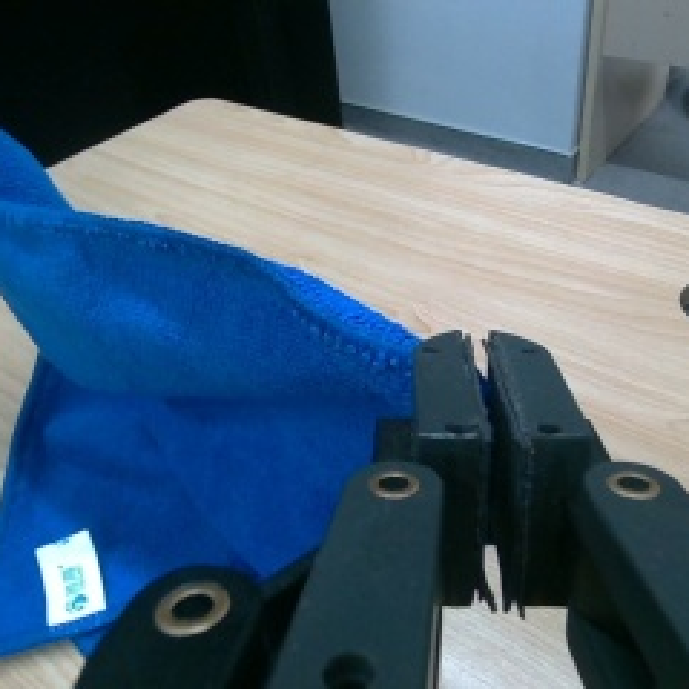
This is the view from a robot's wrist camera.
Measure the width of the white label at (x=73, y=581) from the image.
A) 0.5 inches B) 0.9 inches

B

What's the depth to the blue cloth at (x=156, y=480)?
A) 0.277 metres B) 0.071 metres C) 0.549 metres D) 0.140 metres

A

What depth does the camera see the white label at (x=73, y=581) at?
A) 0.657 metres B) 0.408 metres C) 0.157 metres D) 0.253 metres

D

